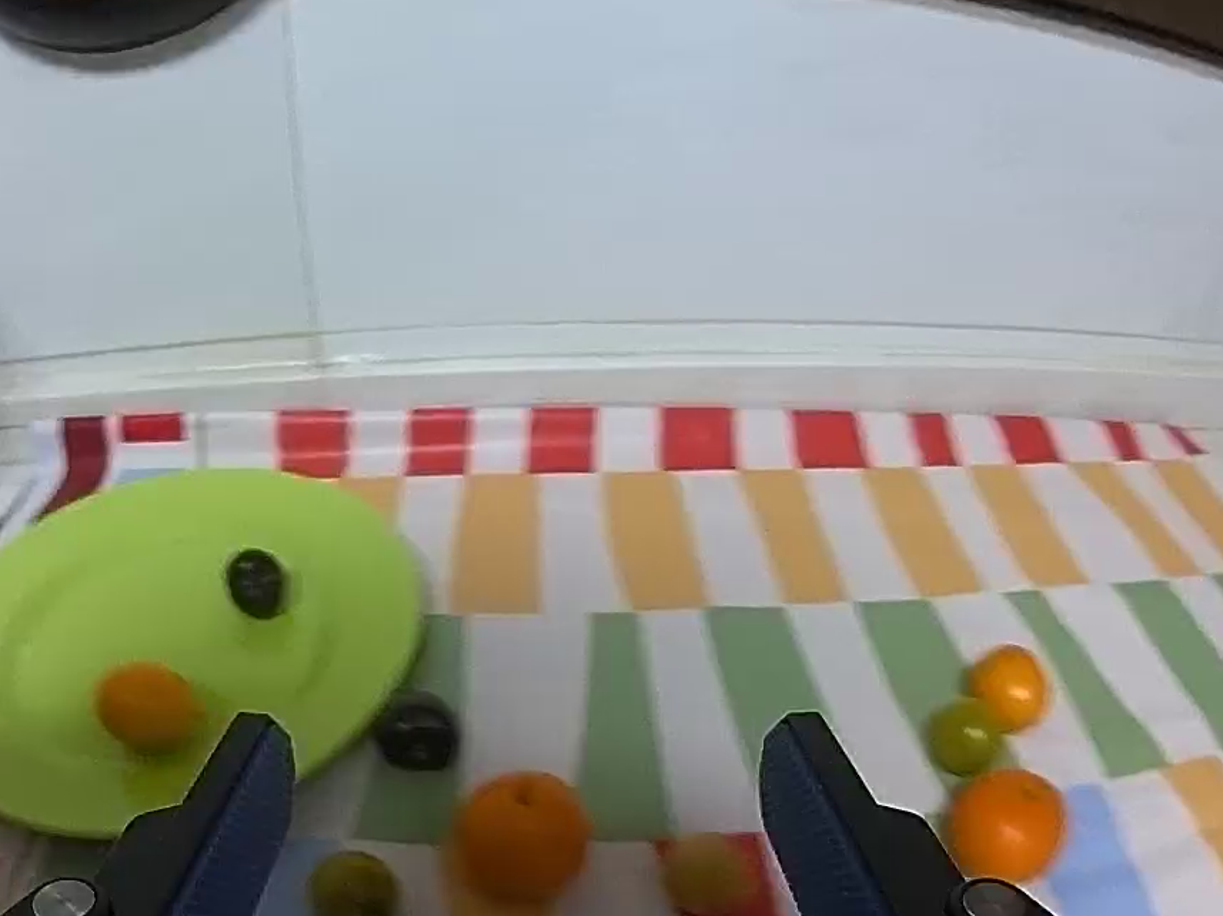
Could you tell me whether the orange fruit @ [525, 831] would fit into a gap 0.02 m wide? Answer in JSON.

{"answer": false}

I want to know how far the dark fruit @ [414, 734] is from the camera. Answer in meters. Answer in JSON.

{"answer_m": 0.286}

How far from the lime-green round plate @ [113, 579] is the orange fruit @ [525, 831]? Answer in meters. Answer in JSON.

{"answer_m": 0.240}

